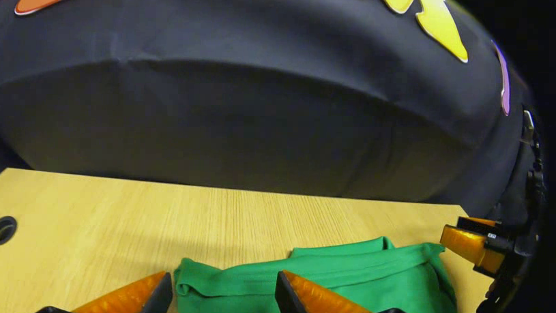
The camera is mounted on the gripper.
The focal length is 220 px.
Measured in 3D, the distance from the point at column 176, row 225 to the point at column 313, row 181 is 8 inches.
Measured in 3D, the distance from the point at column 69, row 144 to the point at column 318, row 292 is 13 inches.
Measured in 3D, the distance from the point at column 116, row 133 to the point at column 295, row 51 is 9 inches.
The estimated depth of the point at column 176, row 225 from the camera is 8 inches.
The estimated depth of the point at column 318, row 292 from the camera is 4 inches.
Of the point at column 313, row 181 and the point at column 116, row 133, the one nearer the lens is the point at column 116, row 133.
